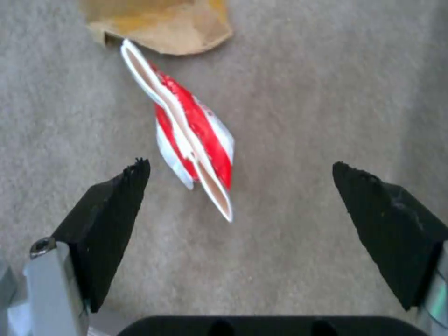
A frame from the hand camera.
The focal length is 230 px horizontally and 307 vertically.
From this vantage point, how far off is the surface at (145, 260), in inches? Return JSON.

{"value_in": 12.1}

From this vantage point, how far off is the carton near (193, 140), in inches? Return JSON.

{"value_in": 8.7}

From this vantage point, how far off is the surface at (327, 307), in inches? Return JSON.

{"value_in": 12.1}

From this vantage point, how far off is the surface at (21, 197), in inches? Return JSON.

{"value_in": 12.2}

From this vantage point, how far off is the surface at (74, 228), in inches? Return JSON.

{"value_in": 3.0}

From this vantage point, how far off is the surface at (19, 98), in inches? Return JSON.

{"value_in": 12.1}

